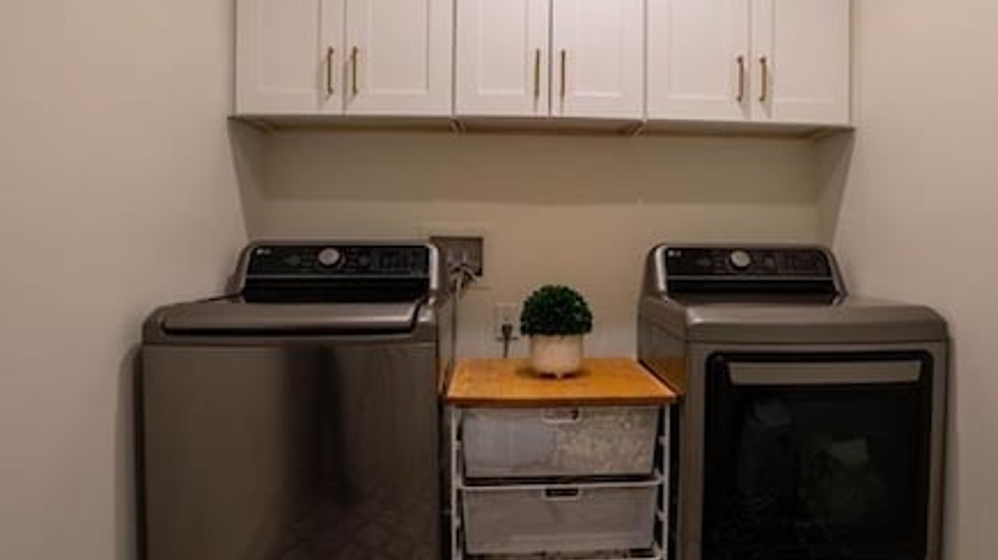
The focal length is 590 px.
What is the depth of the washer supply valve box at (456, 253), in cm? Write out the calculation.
Opposite edges: (429, 240), (484, 240)
Actual span: about 18.7 cm
Span in the image = 484 - 429 = 55 px
Depth = focal length * actual span / span in the image = 590 * 18.7 / 55 = 200.6 cm
